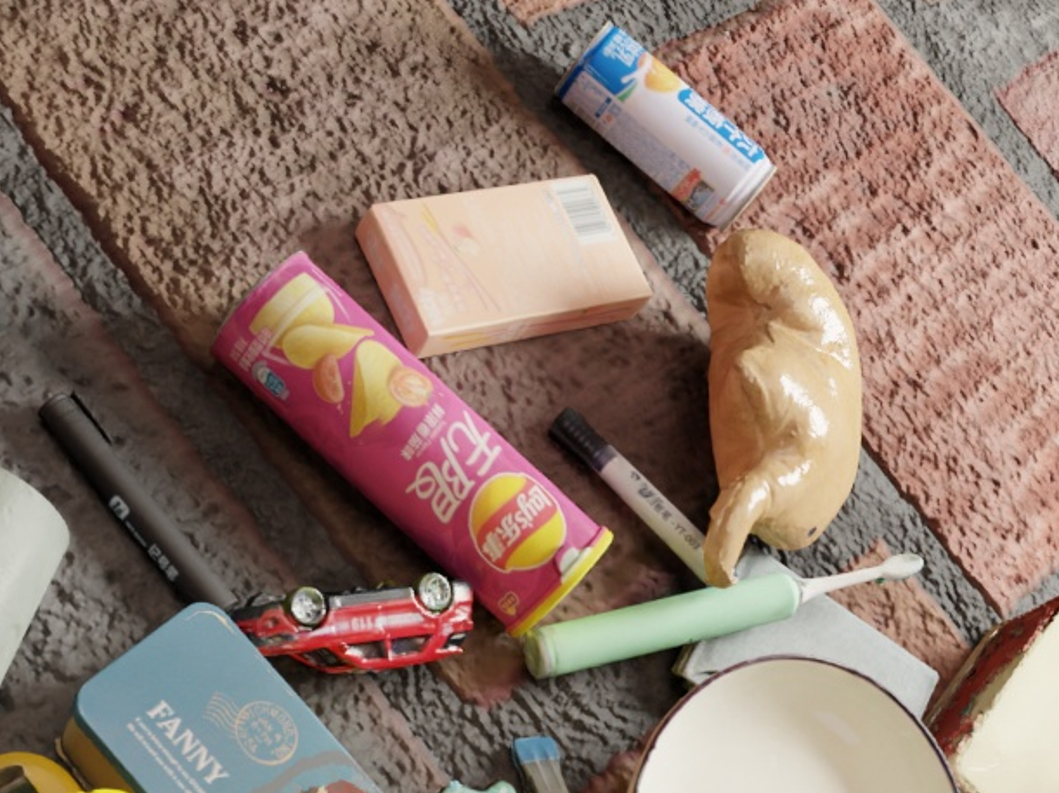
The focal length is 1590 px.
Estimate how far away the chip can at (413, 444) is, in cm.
78.9
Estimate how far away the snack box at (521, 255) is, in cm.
88.9
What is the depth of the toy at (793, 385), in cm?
85.7
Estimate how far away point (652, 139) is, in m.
0.931
